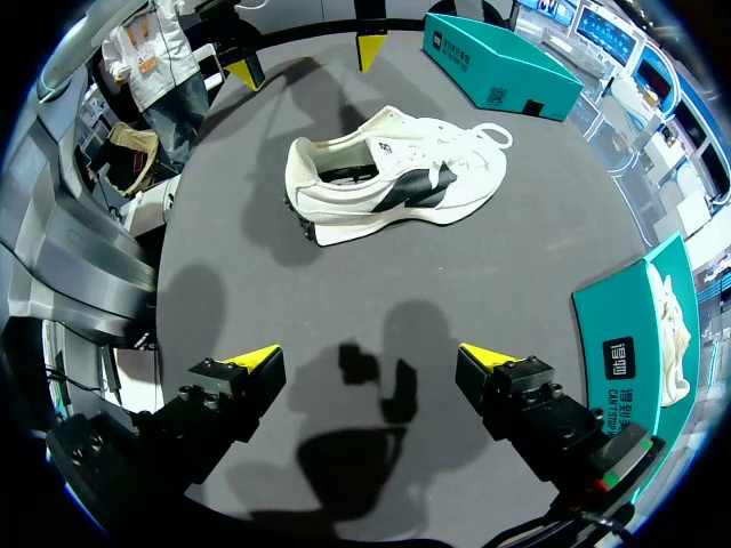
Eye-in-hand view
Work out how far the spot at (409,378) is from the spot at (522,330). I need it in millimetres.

151 millimetres

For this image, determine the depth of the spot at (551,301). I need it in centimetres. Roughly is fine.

26 centimetres

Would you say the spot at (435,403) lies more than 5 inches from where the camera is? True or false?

true

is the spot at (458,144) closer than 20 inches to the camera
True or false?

true

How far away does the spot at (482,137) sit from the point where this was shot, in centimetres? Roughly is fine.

27 centimetres

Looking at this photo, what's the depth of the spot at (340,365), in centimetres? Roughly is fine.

24 centimetres

